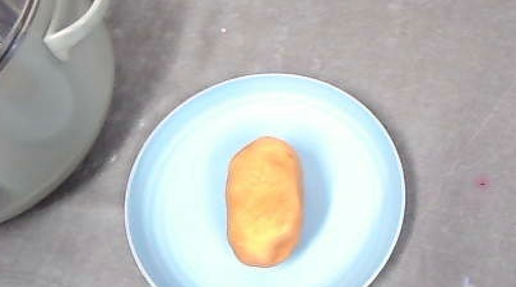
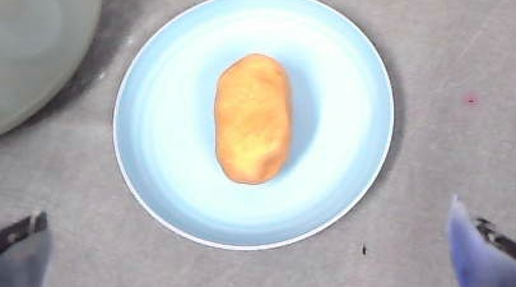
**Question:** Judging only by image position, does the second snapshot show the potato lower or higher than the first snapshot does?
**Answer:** Higher.

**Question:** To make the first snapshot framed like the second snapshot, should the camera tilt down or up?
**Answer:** Down.

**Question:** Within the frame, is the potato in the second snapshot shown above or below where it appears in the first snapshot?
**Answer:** Above.

